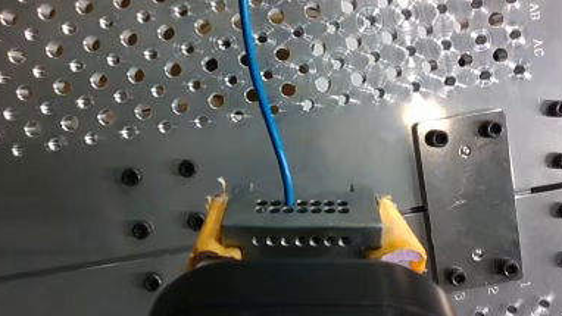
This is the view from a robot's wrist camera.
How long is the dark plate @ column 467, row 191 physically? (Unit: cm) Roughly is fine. I'd say 10 centimeters.
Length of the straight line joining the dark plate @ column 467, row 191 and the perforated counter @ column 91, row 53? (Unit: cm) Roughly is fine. Somewhere around 22 centimeters.
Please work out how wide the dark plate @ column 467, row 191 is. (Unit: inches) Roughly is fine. The dark plate @ column 467, row 191: about 2 inches.
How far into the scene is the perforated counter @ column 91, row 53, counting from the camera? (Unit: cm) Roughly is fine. Depth: 24 centimeters.
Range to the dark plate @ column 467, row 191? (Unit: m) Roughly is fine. Close to 0.25 meters.
